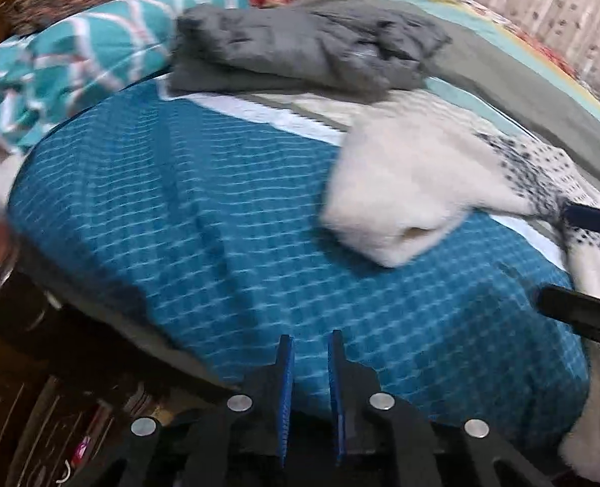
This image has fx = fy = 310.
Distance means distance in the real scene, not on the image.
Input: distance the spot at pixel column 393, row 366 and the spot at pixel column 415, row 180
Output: 0.146m.
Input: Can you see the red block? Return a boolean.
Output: False
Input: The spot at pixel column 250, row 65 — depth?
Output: 0.315m.
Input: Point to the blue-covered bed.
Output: column 217, row 236
